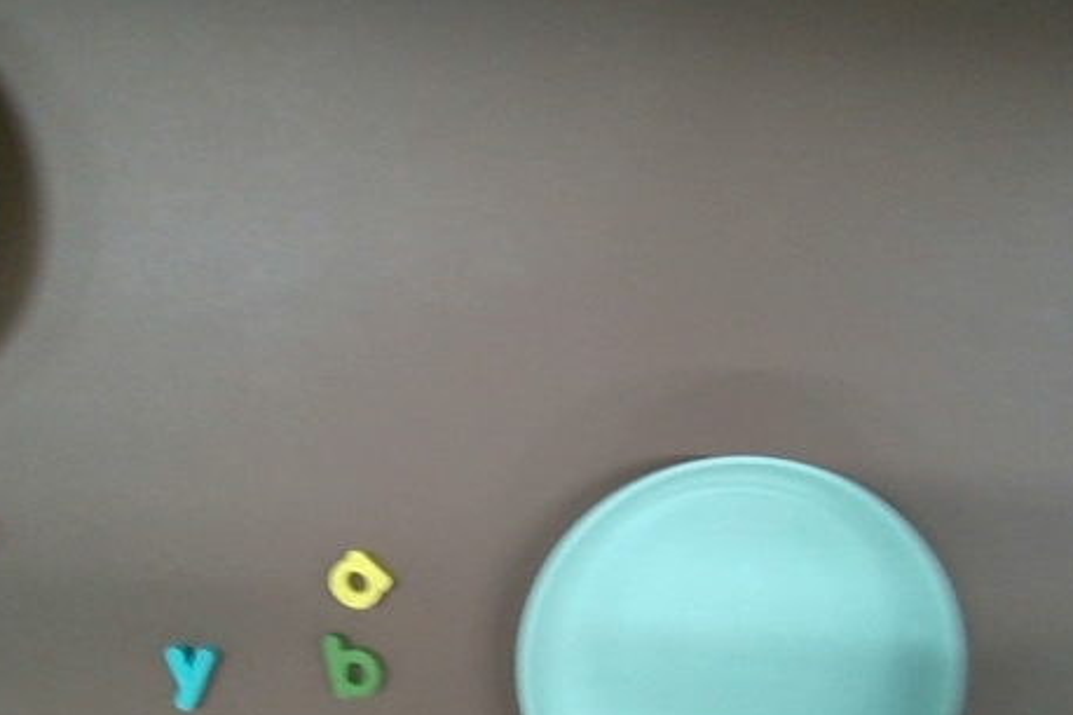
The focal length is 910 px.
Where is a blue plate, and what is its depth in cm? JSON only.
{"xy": [743, 629], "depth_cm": 42.8}
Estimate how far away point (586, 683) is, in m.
0.434
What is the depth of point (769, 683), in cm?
43.2
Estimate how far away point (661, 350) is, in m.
0.417
